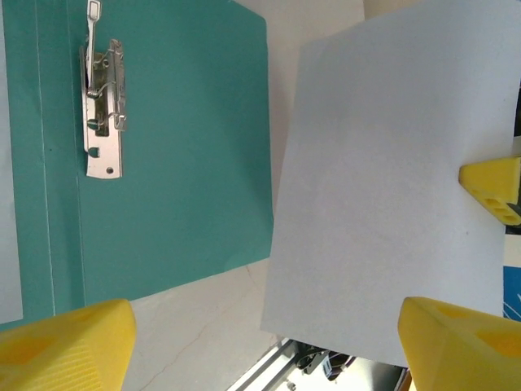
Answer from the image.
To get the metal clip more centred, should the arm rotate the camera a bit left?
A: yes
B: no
A

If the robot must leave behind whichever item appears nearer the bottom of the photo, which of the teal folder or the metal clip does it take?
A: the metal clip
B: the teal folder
A

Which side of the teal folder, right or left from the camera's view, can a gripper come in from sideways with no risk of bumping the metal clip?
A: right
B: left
A

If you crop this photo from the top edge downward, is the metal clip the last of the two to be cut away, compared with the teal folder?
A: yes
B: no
B

